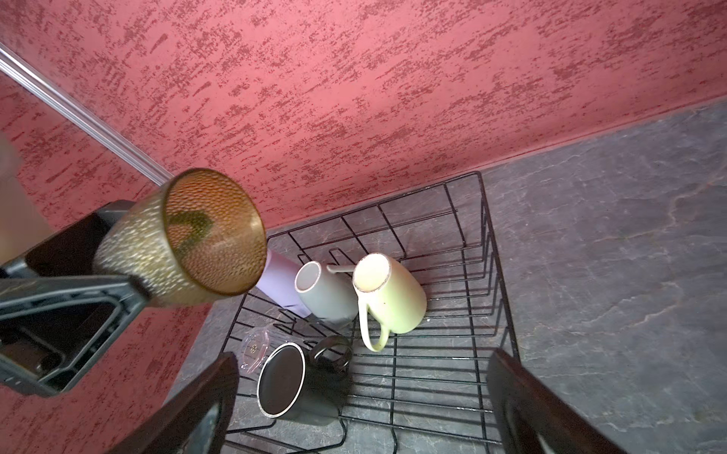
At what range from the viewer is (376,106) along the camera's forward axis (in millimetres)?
479

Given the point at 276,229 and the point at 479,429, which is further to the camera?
the point at 276,229

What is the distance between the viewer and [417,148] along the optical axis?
534mm

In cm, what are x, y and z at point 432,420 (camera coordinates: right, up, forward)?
(9.2, -23.4, 32.1)

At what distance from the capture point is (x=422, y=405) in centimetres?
33.6

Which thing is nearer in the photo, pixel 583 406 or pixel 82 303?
pixel 82 303

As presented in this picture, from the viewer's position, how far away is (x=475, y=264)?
0.408m

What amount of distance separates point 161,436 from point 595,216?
1.586 feet

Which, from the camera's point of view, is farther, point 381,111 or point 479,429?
point 381,111

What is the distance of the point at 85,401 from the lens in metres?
0.557

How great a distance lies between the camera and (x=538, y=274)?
353 millimetres

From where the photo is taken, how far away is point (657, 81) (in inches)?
14.88

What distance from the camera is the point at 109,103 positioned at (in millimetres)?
592

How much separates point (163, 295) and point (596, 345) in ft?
1.335

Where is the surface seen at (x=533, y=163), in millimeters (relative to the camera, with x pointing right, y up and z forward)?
(313, 99, 456)

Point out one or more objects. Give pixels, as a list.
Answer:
- black wire dish rack [492, 243]

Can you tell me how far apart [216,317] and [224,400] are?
739mm

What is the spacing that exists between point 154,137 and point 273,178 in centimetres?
31.1
